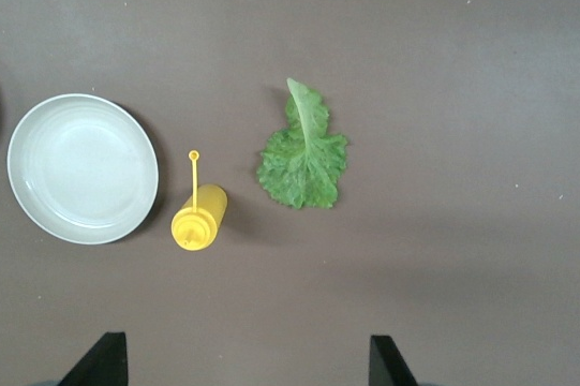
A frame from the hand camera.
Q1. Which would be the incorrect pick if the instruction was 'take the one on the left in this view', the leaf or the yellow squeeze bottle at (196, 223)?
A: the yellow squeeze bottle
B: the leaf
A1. B

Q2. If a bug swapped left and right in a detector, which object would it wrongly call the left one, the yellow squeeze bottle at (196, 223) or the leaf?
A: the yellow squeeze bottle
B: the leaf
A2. B

